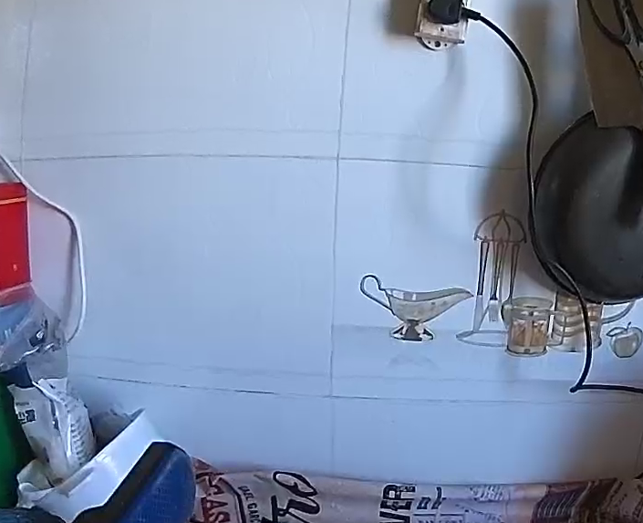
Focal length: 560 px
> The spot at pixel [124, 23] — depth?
Relative to the camera, the spot at pixel [124, 23] sits at a depth of 63.8 centimeters.
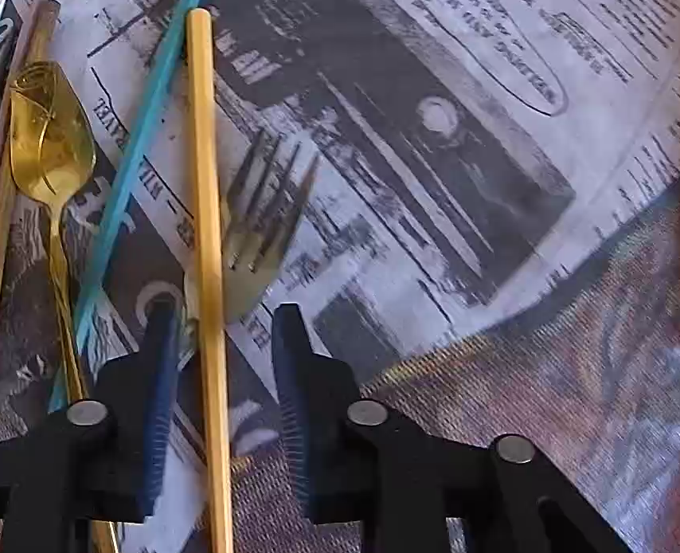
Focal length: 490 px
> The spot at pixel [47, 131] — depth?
Relative to the camera, the spot at pixel [47, 131] sits at a depth of 12.5 centimeters.
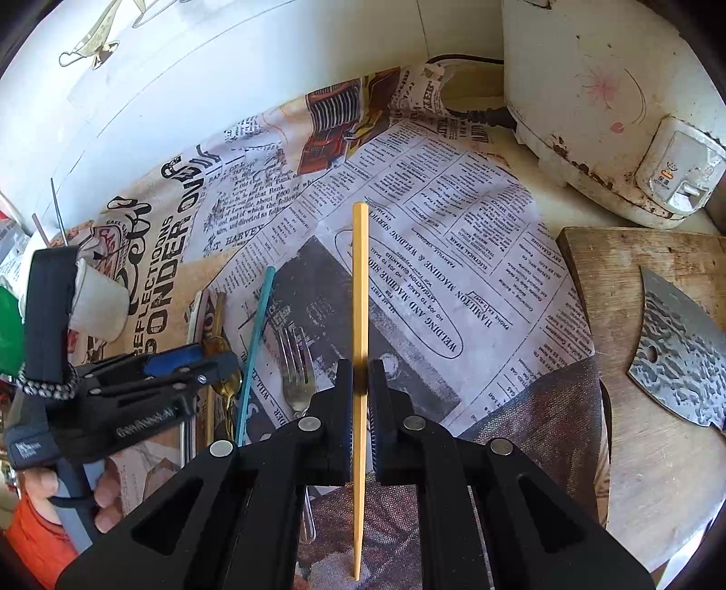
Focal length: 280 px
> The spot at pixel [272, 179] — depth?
Relative to the camera, the spot at pixel [272, 179] sits at a depth of 28.1 centimeters.
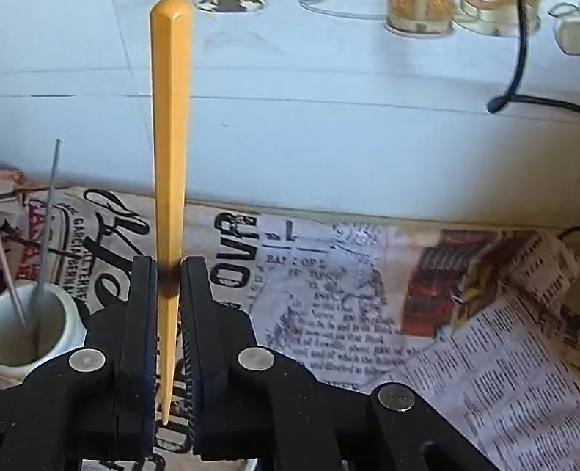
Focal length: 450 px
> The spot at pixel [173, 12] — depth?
Relative to the camera, the spot at pixel [173, 12] sits at a depth of 6.5 centimeters.
